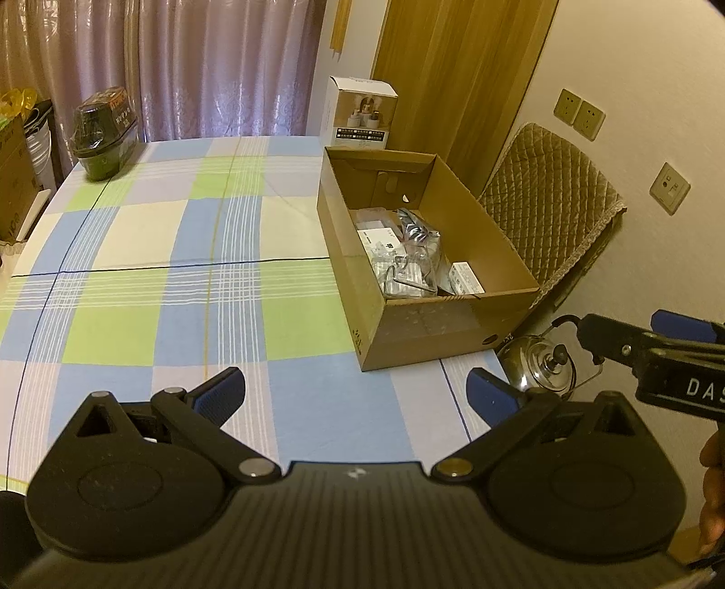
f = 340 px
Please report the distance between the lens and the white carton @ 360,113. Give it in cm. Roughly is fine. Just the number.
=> 63
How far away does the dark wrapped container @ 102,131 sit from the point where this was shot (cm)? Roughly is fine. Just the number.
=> 47
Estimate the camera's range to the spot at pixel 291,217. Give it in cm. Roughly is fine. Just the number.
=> 58
